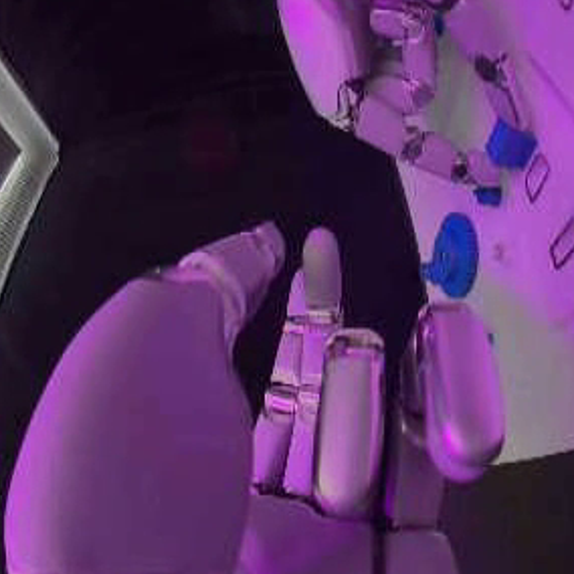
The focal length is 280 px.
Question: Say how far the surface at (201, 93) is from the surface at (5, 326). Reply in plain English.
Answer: Roughly 137.1 cm in a straight line.

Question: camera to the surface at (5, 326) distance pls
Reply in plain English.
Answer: That's 83.5 cm.

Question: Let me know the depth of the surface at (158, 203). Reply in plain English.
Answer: The depth is 98.4 cm.

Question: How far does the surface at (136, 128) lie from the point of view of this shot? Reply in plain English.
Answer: Estimated at 124.5 cm.

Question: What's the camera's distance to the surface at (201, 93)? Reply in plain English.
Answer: 127.2 cm.

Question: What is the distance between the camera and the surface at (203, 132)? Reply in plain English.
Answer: Maybe 112.8 cm.

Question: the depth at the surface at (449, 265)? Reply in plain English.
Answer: Around 24.9 cm.

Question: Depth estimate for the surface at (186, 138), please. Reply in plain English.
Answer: It's roughly 112.7 cm from the lens.

